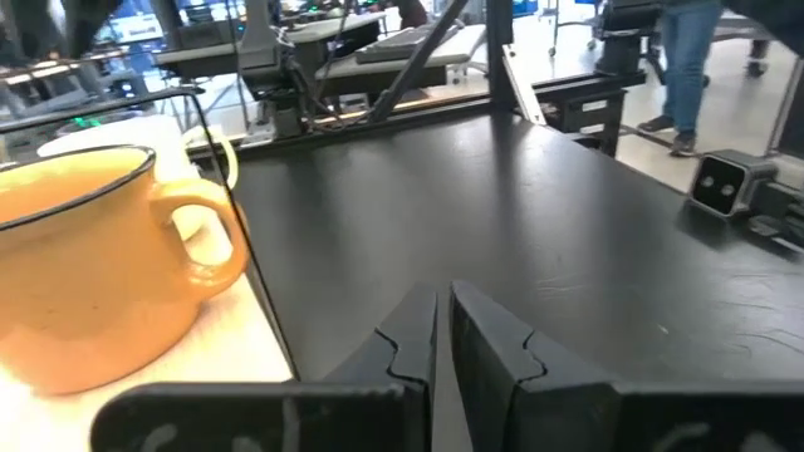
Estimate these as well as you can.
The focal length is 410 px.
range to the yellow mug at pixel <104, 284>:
18.9 cm.
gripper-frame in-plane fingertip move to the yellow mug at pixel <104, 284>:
Left by 15.1 cm, then down by 3.3 cm.
